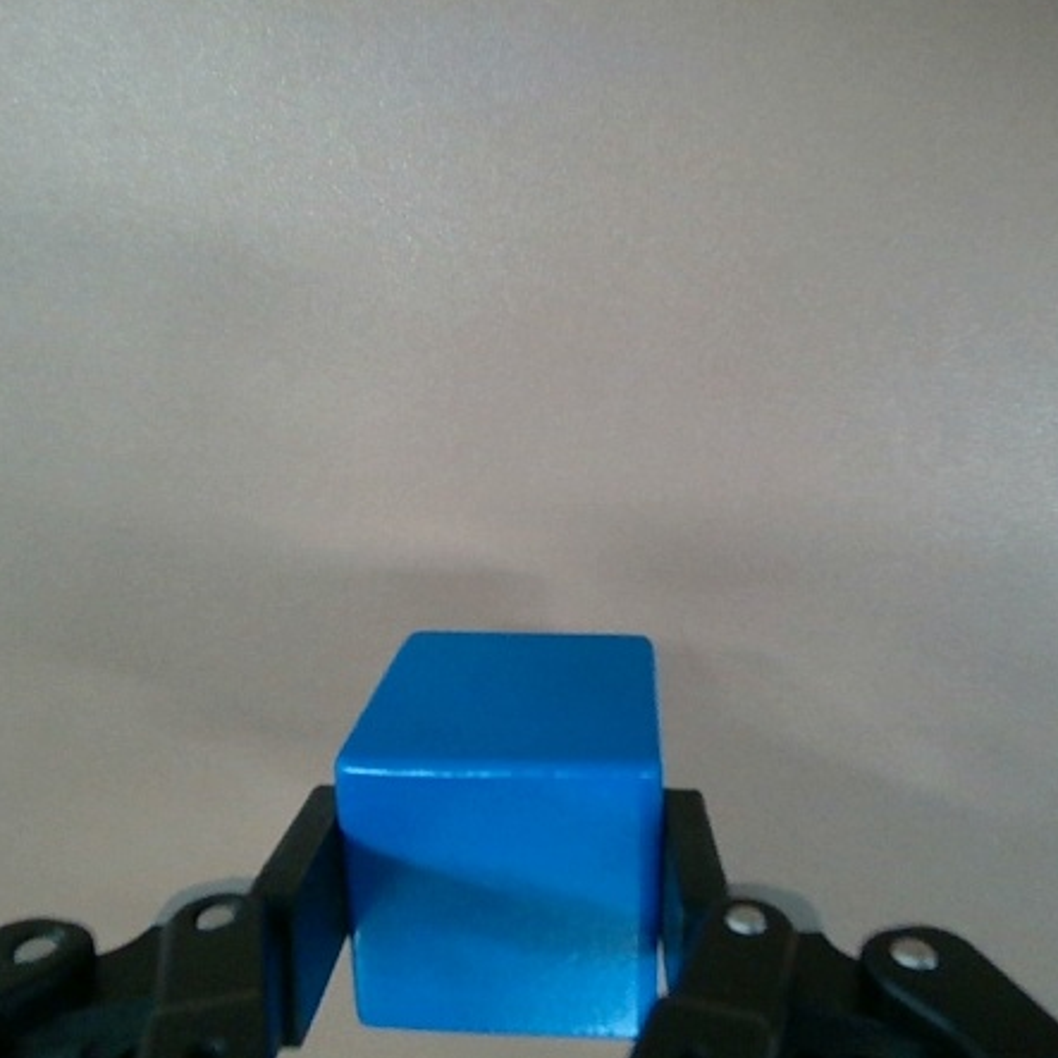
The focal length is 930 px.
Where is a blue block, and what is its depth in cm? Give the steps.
Pixel: (497, 770)
Opposite edges: (345, 834), (660, 834)
Span in pixels = 660 - 345 = 315 px
Physical span ≈ 4.7 cm
Depth = focal length * physical span / span in pixels = 930 * 4.7 / 315 = 13.9 cm
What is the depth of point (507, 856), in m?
0.139
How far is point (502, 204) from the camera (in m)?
0.213
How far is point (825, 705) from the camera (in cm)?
23.0
